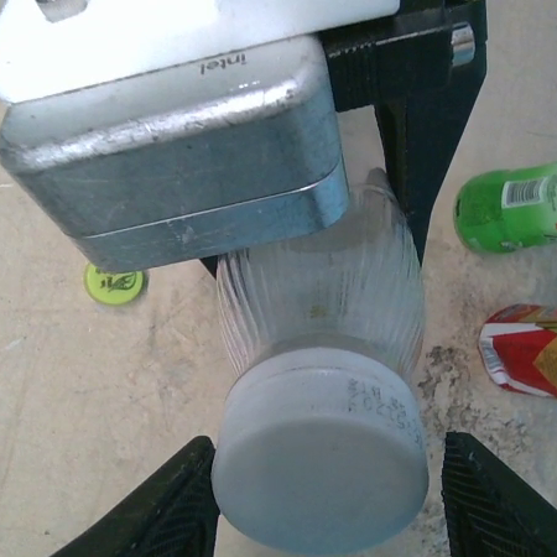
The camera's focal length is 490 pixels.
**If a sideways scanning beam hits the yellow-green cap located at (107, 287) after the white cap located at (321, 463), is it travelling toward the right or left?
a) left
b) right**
a

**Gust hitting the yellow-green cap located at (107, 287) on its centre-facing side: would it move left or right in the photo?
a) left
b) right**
a

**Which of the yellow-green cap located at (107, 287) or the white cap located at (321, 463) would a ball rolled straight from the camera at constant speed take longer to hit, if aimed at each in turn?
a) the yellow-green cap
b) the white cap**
a

